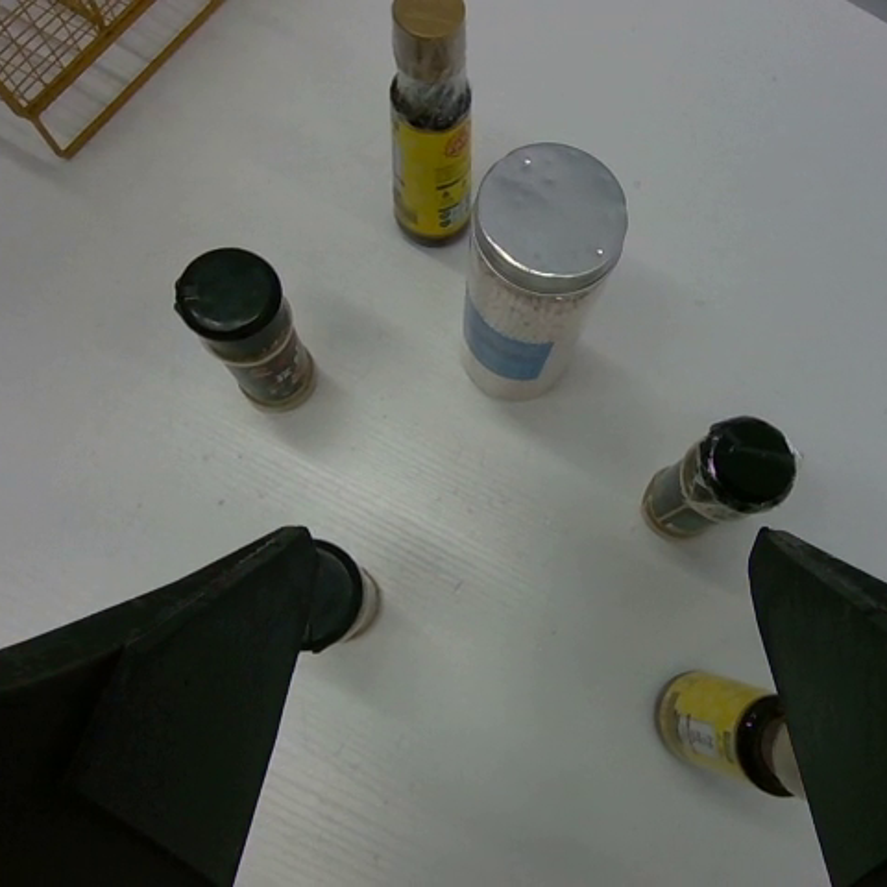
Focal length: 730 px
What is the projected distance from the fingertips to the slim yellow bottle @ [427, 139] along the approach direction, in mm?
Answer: About 235 mm.
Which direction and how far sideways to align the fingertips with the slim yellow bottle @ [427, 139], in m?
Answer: 0.047 m to the left to line up with the slim yellow bottle @ [427, 139].
